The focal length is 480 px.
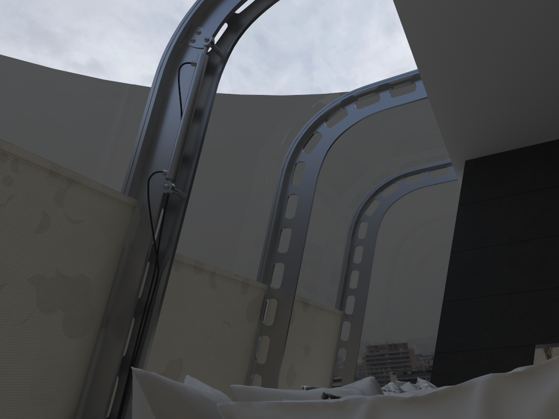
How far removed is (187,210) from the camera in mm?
3080

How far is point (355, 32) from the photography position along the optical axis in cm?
340

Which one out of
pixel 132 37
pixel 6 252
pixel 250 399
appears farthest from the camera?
pixel 132 37

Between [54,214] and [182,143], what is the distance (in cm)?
73

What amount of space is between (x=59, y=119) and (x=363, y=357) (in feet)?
13.8

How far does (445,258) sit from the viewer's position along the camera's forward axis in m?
5.26

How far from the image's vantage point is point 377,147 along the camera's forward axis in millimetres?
4999

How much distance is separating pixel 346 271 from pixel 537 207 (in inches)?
85.6

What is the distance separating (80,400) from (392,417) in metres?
2.18

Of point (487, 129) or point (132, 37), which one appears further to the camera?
point (487, 129)

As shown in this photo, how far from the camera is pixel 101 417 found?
2.31 meters

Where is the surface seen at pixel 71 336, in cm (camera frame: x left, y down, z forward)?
(99, 60, 229)

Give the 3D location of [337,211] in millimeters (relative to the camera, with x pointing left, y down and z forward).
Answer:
(-632, 21, 5311)

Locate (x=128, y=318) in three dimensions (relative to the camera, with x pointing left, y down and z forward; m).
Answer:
(0.75, 0.54, 2.41)

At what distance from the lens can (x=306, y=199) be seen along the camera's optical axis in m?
4.03

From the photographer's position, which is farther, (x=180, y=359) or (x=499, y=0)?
(x=180, y=359)

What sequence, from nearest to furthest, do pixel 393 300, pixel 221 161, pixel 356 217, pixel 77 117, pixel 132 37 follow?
1. pixel 77 117
2. pixel 132 37
3. pixel 221 161
4. pixel 393 300
5. pixel 356 217

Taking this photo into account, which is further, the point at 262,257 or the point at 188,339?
the point at 262,257

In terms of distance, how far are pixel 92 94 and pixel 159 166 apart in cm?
49

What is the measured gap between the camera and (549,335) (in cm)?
393

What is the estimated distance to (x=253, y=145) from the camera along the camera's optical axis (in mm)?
3716

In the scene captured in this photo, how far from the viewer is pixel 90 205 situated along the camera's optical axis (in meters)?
2.33

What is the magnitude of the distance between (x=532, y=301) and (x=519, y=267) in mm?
299
